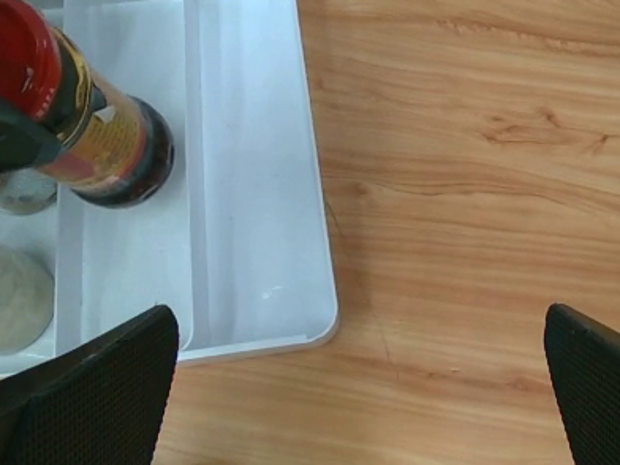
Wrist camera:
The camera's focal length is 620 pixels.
[request] Relative to the gripper, is the white divided plastic tray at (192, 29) on the left? (Y/N)
[reply] Y
